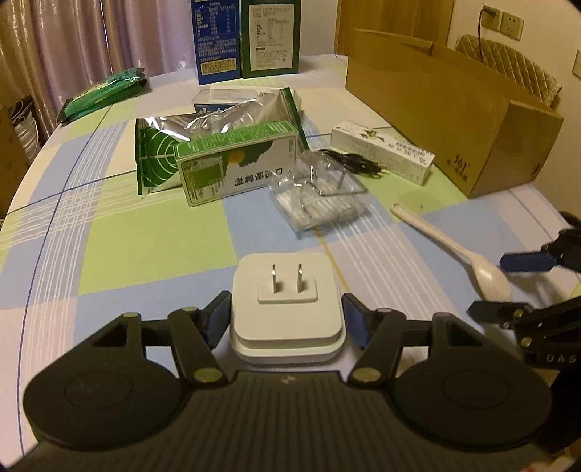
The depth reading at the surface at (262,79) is 19 in.
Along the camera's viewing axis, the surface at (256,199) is 10 in out.
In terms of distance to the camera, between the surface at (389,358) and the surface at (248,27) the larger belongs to the surface at (248,27).
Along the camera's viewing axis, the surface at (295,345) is 5 in out.
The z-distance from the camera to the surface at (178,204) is 10 in.
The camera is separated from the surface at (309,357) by 5 in.
